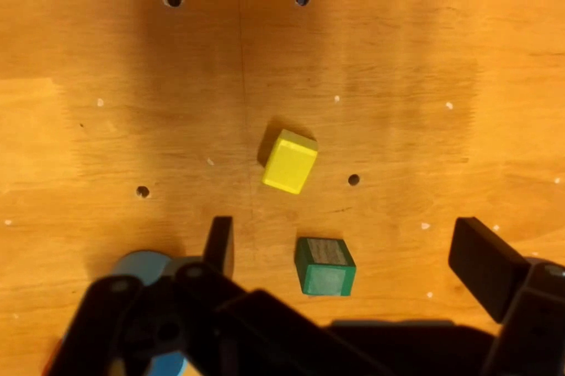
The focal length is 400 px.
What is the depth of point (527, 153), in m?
0.303
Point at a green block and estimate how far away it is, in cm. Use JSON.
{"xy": [326, 267], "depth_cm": 28.0}
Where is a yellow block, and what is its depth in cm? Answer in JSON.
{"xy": [291, 163], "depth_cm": 26.3}
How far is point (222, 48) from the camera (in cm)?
26.0
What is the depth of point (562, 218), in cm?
32.8
